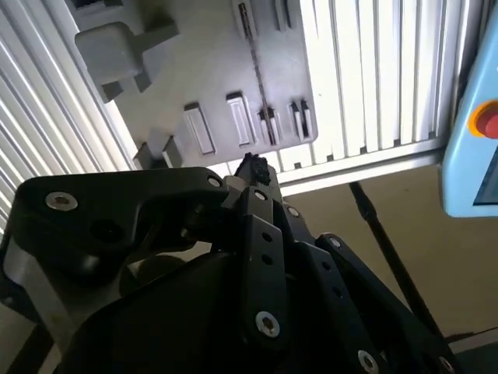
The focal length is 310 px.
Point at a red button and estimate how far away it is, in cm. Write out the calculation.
Pixel: (486, 125)
Edges: (487, 109), (487, 136)
Size in pixels = 136 - 109 = 27 px
True size ≈ 2.6 cm
Distance from the camera = focal length · true size / size in pixels = 310 · 2.6 / 27 = 29.9 cm
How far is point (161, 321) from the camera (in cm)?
6.1
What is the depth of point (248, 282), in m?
0.07
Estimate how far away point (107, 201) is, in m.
0.08
